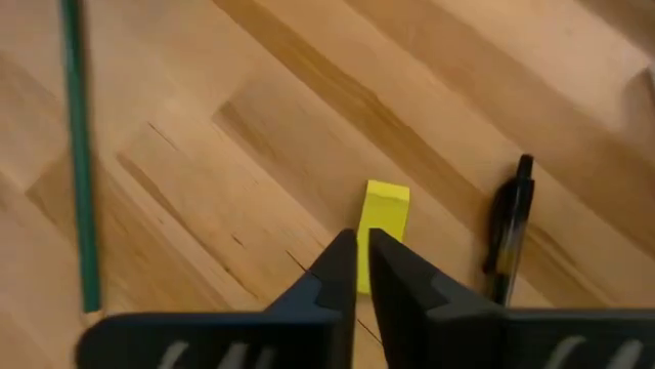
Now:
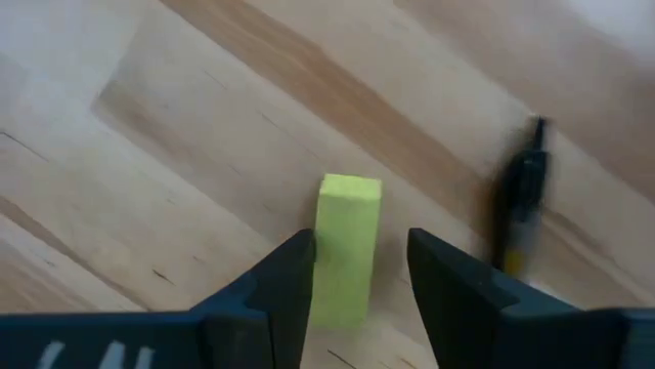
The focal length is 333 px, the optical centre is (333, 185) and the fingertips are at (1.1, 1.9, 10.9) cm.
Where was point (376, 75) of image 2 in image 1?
[412, 116]
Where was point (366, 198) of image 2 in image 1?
[399, 195]
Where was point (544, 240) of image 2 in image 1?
[530, 249]
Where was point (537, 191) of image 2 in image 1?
[524, 208]
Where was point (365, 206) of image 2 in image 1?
[398, 201]
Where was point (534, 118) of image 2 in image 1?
[523, 155]
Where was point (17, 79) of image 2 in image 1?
[166, 90]
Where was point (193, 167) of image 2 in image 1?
[275, 165]
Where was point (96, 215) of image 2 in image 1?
[201, 190]
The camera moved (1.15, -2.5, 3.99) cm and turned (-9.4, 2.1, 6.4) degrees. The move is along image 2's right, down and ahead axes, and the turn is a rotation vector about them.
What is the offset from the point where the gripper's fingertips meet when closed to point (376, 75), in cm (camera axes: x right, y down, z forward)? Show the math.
Same point in image 1: (412, 116)
Lens distortion: small
Corrected for the turn = (412, 116) rotated by (9.4, -2.1, -6.4) degrees = (391, 49)
Disparity in y = 49 - 75 = -26 px
Pixels from centre = 49 - 185 = -136 px
Depth = (focal length × move down - pixels from centre × move ahead) / disparity = (333 × (-2.5) - (-136) × 3.99) / (-26) = (-832.5 - (-542.64)) / (-26) = -289.86 / (-26) = 11.1 cm
Right of the camera = (x - centre x) × depth / focal length = (376 - 333) × 11.1 / 333 = 1.4 cm
Down from the camera = (y - centre y) × depth / focal length = (75 - 185) × 11.1 / 333 = -3.7 cm
Offset = (right, down, depth) - fingertips = (1.4, -3.7, 11.1) - (1.1, 1.9, 10.9) = (0.3, -5.6, 0.2) cm
Between the fingers? no
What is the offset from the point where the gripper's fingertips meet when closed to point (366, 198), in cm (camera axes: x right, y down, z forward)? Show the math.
Same point in image 1: (399, 195)
Lens distortion: small
Corrected for the turn = (399, 195) rotated by (9.4, -2.1, -6.4) degrees = (385, 134)
Disparity in y = 134 - 198 = -64 px
Pixels from centre = 134 - 185 = -51 px
Depth = (focal length × move down - pixels from centre × move ahead) / disparity = (333 × (-2.5) - (-51) × 3.99) / (-64) = (-832.5 - (-203.49)) / (-64) = -629.01 / (-64) = 9.8 cm
Right of the camera = (x - centre x) × depth / focal length = (366 - 333) × 9.8 / 333 = 1.0 cm
Down from the camera = (y - centre y) × depth / focal length = (198 - 185) × 9.8 / 333 = 0.4 cm
Offset = (right, down, depth) - fingertips = (1.0, 0.4, 9.8) - (1.1, 1.9, 10.9) = (-0.1, -1.5, -1.1) cm
Between the fingers? maybe
